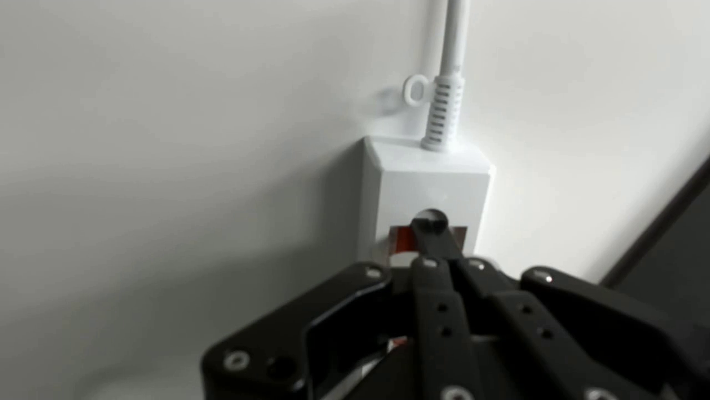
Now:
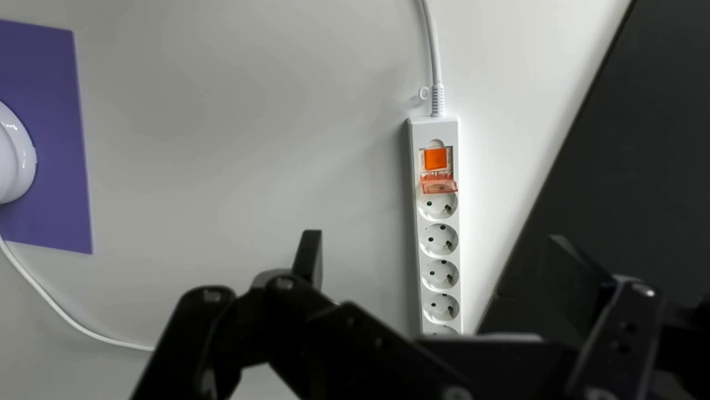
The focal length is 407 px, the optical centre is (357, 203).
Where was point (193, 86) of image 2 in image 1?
out of view
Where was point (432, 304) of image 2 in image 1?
out of view
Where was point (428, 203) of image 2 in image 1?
hidden
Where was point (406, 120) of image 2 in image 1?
[361, 145]
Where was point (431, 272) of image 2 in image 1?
out of view
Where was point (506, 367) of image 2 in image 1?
on the gripper
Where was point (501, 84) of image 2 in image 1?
[575, 99]
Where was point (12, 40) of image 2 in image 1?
out of view
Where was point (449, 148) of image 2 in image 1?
[460, 230]
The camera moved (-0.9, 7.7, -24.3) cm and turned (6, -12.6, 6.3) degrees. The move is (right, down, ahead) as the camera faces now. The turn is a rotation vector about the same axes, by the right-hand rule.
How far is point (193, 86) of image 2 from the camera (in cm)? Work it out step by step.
Match in image 1: out of view, so can't triangulate
Depth: about 44.0 cm
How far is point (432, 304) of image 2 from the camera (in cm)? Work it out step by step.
Match in image 1: out of view, so can't triangulate
Depth: about 47.4 cm
